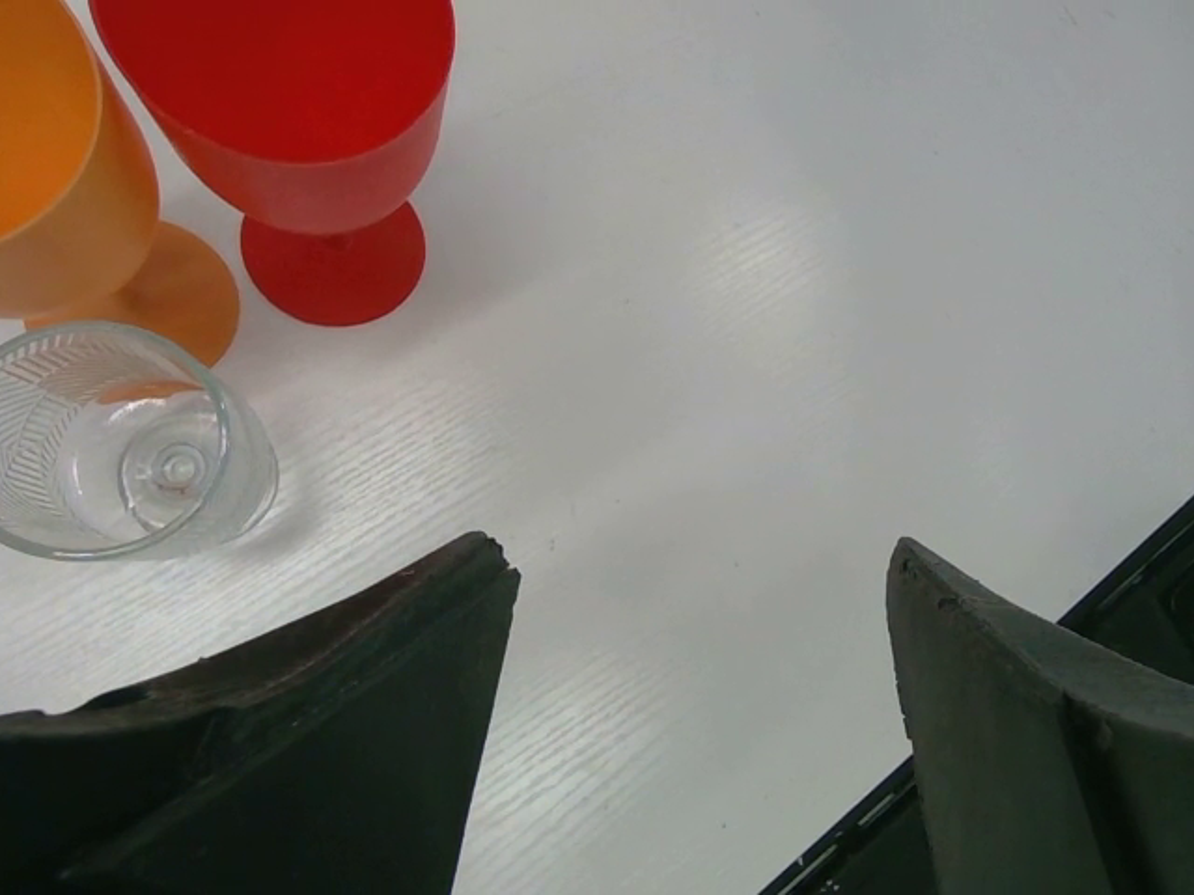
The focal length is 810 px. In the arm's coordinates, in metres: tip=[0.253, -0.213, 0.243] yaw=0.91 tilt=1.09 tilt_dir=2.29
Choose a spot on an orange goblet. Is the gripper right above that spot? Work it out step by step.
Orange goblet: pixel (47, 243)
Where the gripper would land: (542, 571)
Offset right in the image: about -0.137 m
Offset up in the image: about 0.072 m
Image right, in the arm's axes = (cos(yaw), sin(yaw)) = (cos(0.91), sin(0.91)) = (0.614, 0.790)
Image up, in the arm's axes = (-sin(yaw), cos(yaw)) = (-0.790, 0.614)
Move = offset right * image right + offset up * image up = -0.137 * (0.614, 0.790) + 0.072 * (-0.790, 0.614) = (-0.141, -0.064) m
Target = tip + move = (0.253, -0.213) + (-0.141, -0.064) = (0.112, -0.277) m
Distance to move = sqrt((-0.141)^2 + (-0.064)^2) = 0.155 m
Lined up (within 0.02 m)? 0.155 >= 0.02, so no
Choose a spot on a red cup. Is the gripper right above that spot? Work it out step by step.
Red cup: pixel (288, 88)
Where the gripper would land: (542, 571)
Offset right in the image: about -0.090 m
Offset up in the image: about 0.124 m
Image right, in the arm's axes = (cos(yaw), sin(yaw)) = (cos(0.91), sin(0.91)) = (0.614, 0.790)
Image up, in the arm's axes = (-sin(yaw), cos(yaw)) = (-0.790, 0.614)
Move = offset right * image right + offset up * image up = -0.090 * (0.614, 0.790) + 0.124 * (-0.790, 0.614) = (-0.153, 0.005) m
Target = tip + move = (0.253, -0.213) + (-0.153, 0.005) = (0.100, -0.208) m
Distance to move = sqrt((-0.153)^2 + 0.005^2) = 0.153 m
Lined up (within 0.02 m)? 0.153 >= 0.02, so no
